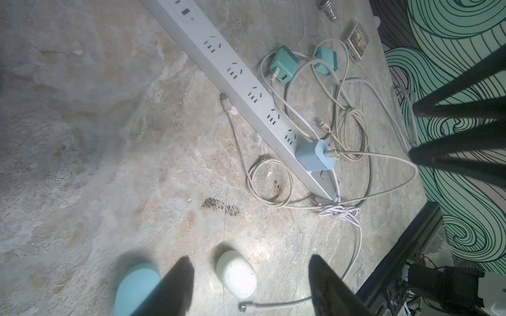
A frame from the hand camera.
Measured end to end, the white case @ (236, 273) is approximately 0.063 meters.
